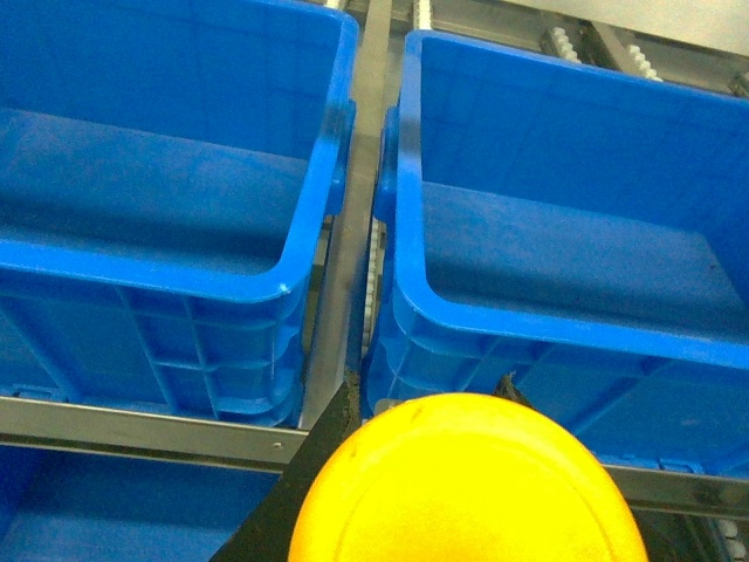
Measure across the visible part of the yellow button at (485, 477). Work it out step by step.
Physical span ≈ 4.1 cm
Edges: (316, 477), (610, 477)
Span in the image = 610 - 316 = 294 px
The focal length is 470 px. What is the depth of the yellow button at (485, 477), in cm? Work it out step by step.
Distance from the camera = focal length · physical span / span in the image = 470 · 4.1 / 294 = 6.6 cm
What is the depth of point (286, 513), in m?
0.07
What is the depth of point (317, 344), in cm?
36.3
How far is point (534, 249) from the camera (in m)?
0.50
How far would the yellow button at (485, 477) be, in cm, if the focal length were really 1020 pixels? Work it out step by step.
Distance from the camera = focal length · physical span / span in the image = 1020 · 4.1 / 294 = 14.2 cm
